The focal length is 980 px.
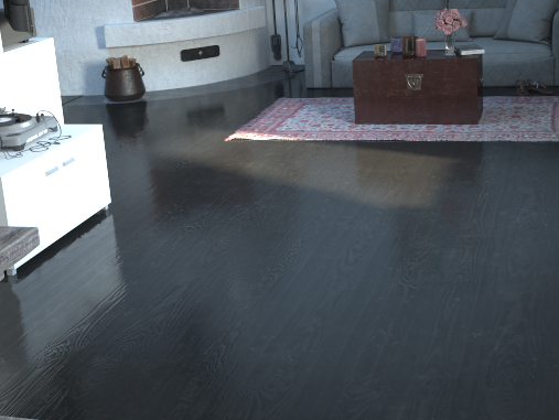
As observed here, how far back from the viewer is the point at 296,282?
448 cm

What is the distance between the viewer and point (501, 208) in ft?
17.3

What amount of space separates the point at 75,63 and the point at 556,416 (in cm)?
692

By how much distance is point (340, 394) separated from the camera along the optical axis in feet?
11.4

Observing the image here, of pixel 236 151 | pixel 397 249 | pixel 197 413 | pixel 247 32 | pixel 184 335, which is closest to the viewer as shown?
pixel 197 413

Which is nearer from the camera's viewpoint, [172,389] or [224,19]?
[172,389]

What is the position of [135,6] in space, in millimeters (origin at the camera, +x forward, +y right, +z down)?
(9049, -1347, -1902)

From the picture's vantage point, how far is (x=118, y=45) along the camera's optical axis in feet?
29.6

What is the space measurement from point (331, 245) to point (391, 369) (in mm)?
1369

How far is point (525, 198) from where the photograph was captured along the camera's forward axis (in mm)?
5417

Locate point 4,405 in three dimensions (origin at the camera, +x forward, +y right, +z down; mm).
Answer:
(3565, -991, 703)

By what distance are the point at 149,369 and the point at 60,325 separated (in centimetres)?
64

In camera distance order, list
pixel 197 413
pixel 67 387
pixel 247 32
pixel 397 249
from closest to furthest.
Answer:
pixel 197 413 < pixel 67 387 < pixel 397 249 < pixel 247 32

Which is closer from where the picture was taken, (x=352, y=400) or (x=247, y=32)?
(x=352, y=400)

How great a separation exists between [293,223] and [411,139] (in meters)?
1.84

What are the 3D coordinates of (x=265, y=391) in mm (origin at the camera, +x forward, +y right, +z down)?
(3528, -51, 650)

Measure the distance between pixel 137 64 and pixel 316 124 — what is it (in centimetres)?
229

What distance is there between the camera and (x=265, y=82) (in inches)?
368

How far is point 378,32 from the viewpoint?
347 inches

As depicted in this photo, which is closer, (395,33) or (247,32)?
(395,33)

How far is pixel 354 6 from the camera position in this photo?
29.1 feet

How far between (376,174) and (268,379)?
2668mm

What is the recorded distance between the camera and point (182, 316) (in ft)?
13.8
